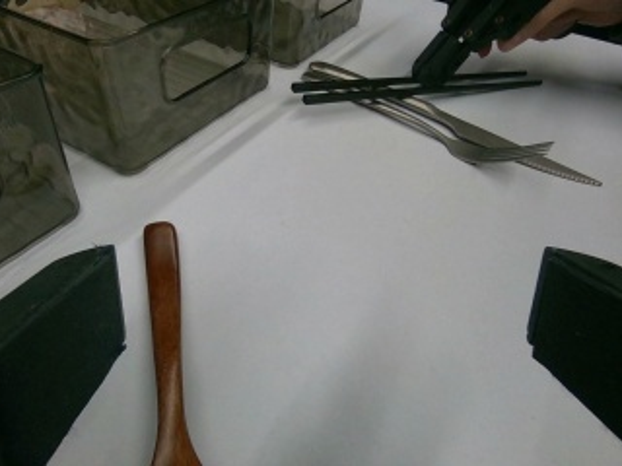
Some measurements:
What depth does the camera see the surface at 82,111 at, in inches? Depth: 8.6 inches.
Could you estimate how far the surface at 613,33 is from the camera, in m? Approximately 0.357 metres.
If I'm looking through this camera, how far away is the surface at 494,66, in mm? Roughly 404 millimetres.
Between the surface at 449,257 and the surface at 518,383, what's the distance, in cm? It's about 7.0 centimetres.
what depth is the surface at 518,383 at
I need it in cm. Approximately 18.1 centimetres.
